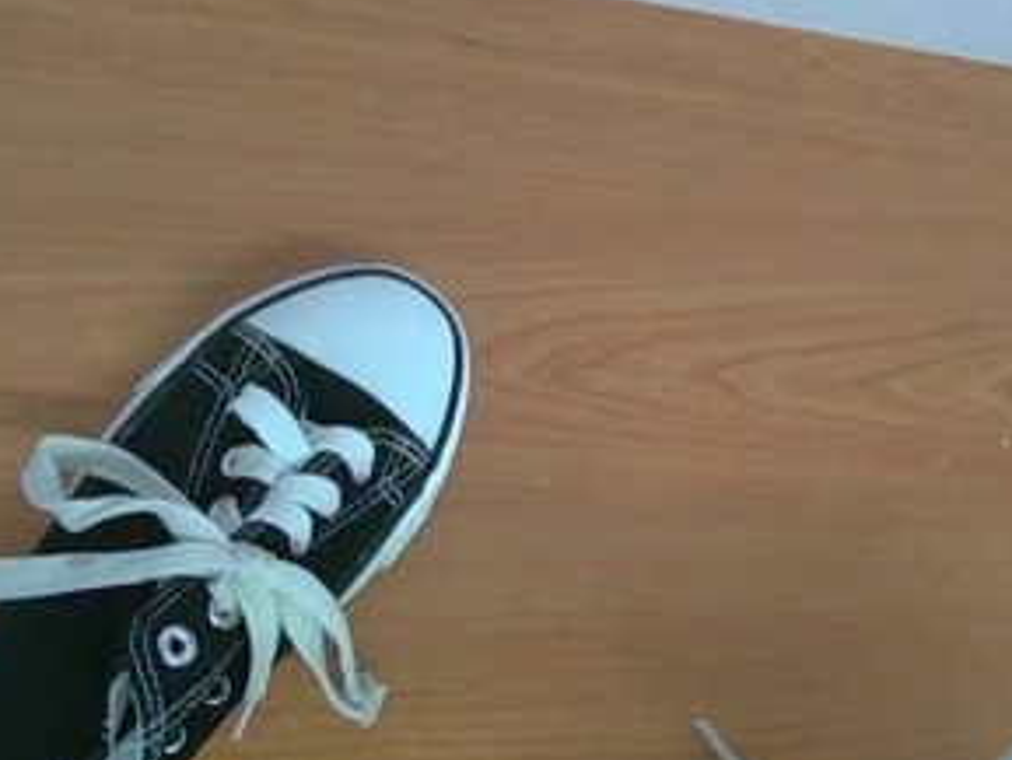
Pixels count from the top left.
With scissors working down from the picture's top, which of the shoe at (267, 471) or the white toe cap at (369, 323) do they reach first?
The white toe cap
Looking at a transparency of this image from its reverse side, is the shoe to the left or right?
Right
